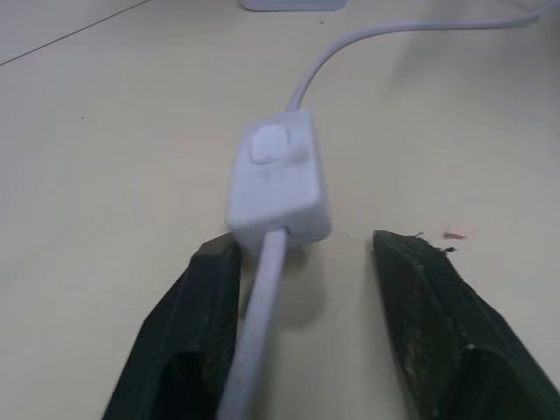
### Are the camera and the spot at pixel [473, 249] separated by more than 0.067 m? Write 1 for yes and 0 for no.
1

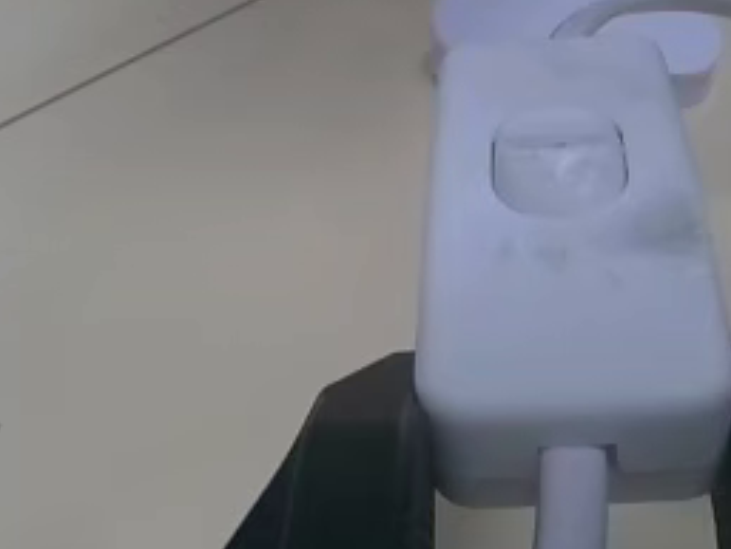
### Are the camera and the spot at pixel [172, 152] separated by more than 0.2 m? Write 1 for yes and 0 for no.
1

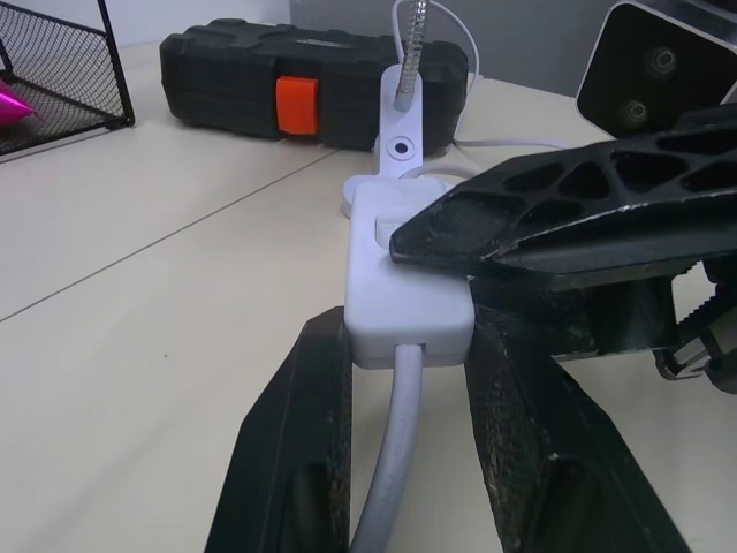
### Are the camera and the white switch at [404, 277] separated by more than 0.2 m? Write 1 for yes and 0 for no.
0

